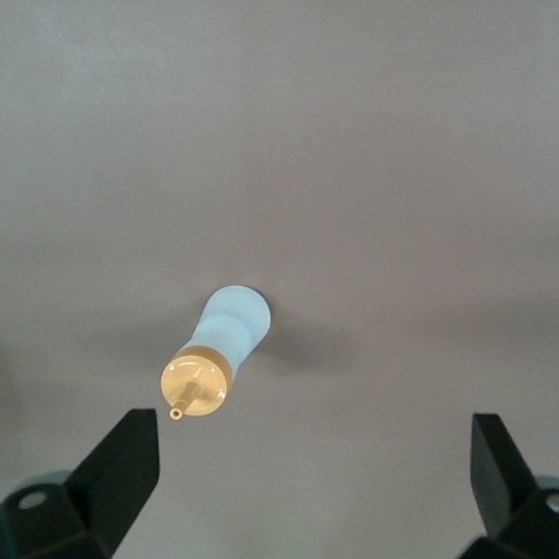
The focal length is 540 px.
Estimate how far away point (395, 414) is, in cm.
59.8
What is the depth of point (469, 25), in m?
0.51
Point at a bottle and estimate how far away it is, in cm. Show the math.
Pixel: (199, 376)
Edge pixels: (190, 340), (237, 369)
Size in the image = √((237 − 190)² + (369 − 340)²) = 55 px
Real size ≈ 4.6 cm
Depth = focal length × real size ÷ size in the image = 540 × 4.6 ÷ 55 = 45.2 cm
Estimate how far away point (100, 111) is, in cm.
53.6
